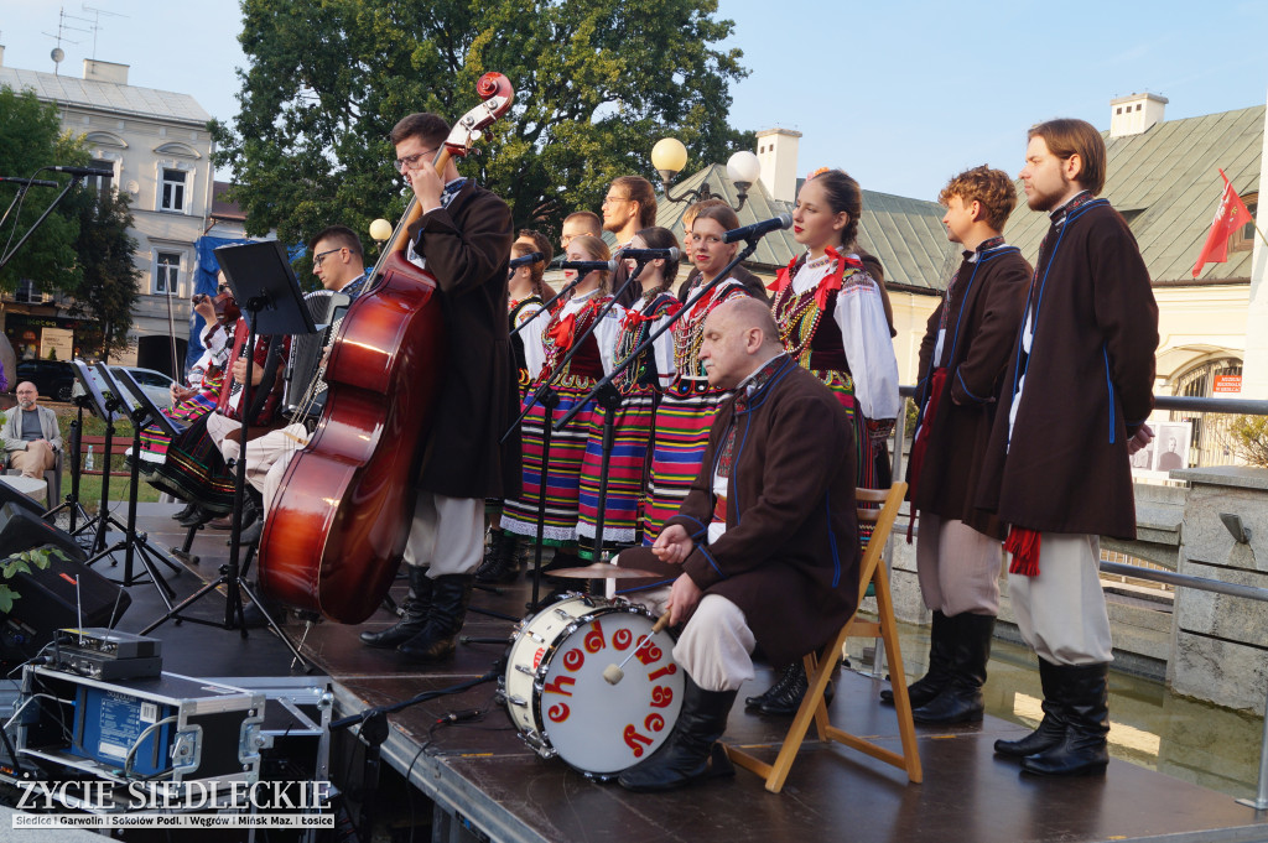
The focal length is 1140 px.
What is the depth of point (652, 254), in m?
4.59
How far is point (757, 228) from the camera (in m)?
4.21
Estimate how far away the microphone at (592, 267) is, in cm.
505.9
